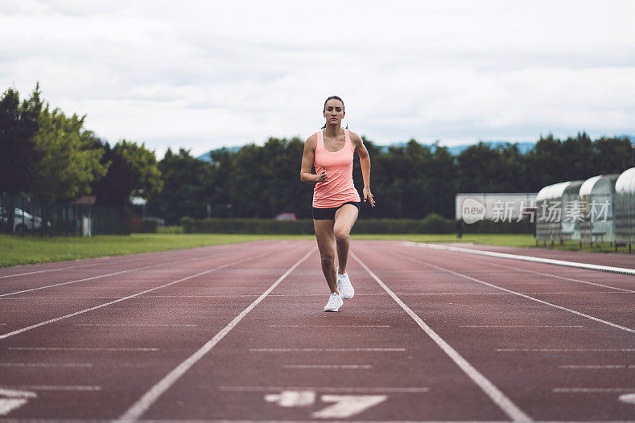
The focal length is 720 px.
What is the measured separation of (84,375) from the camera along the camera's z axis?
5262mm

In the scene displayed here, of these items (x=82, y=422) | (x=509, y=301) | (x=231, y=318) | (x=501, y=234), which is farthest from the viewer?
(x=501, y=234)

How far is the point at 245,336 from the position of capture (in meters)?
7.17

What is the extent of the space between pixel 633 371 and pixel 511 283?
8.65m

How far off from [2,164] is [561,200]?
28174 mm

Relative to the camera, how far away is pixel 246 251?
3260cm

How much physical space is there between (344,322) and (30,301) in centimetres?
516

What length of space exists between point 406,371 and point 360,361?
19.2 inches

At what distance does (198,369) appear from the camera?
5.49m

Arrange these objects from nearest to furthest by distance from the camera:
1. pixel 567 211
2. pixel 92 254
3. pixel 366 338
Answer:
pixel 366 338
pixel 92 254
pixel 567 211

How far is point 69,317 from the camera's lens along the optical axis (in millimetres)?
8717

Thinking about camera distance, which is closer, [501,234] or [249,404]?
[249,404]

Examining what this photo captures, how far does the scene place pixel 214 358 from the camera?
5.97 metres

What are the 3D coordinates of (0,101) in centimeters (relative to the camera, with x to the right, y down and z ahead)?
(-1715, -594, 3908)

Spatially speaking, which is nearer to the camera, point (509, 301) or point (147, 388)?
point (147, 388)

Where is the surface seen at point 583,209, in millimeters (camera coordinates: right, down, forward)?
(11848, -89, 32199)

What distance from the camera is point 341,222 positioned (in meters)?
8.12

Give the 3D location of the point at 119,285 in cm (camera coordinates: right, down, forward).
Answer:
(-369, 139, 1345)

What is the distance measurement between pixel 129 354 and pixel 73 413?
6.57ft

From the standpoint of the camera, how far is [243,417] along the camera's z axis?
4.08 meters

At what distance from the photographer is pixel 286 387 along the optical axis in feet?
16.0

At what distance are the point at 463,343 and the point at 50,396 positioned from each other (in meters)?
3.70

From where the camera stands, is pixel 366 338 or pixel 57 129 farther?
pixel 57 129
